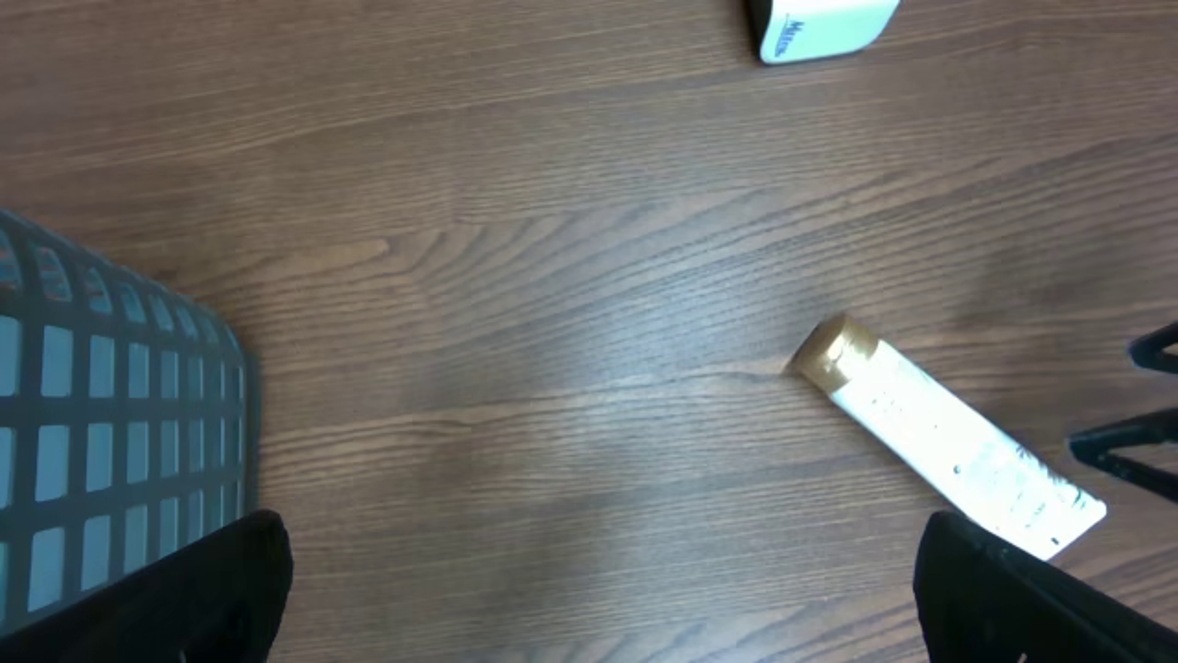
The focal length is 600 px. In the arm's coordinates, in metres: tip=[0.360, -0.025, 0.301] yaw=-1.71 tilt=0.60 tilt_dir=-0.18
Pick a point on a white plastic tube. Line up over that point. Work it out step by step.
White plastic tube: pixel (1020, 500)
Going straight down, the gripper lands at: (574, 451)
Offset right in the picture ≈ 0.264 m
Offset up in the picture ≈ -0.024 m
Picture right, in the arm's axes = (cos(yaw), sin(yaw)) = (cos(-1.71), sin(-1.71)) = (-0.139, -0.990)
Picture up, in the arm's axes = (-sin(yaw), cos(yaw)) = (0.990, -0.139)
Move = offset right · picture right + offset up · picture up = 0.264 · (-0.139, -0.990) + (-0.024) · (0.990, -0.139) = (-0.060, -0.258) m
Target = tip + move = (0.360, -0.025) + (-0.060, -0.258) = (0.300, -0.283) m
Distance to move = √((-0.060)² + (-0.258)²) = 0.265 m
Lined up to begin with (within 0.02 m)? 0.265 ≥ 0.02, so no
